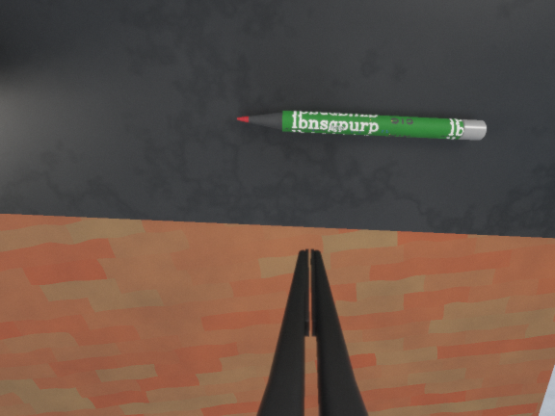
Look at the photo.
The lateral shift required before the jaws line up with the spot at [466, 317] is 5 inches to the right.
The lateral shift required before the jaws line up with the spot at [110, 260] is 6 inches to the left.
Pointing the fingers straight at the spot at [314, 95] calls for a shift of 0 inches to the right and 2 inches up.
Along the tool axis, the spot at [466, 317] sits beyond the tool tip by 3 inches.
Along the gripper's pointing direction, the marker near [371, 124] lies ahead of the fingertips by 3 inches.
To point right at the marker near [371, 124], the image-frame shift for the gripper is up.
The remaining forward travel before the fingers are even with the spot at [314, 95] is 3 inches.
